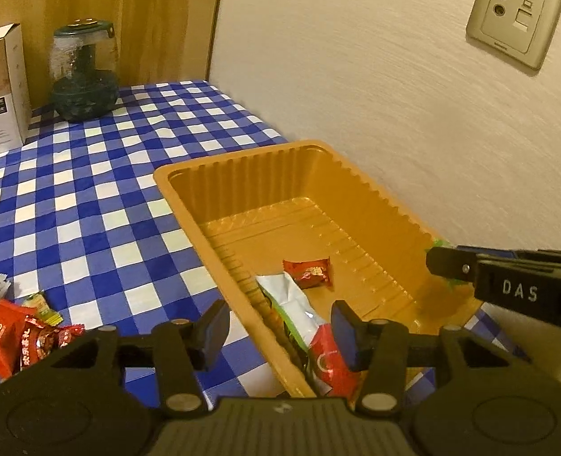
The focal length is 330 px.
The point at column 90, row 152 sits 41.5 cm from the camera.
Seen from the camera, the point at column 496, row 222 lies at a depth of 29.6 cm.
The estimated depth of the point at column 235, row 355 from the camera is 24.8 cm.
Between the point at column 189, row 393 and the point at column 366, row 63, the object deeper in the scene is the point at column 366, row 63.
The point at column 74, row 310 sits 24.3 cm from the camera.
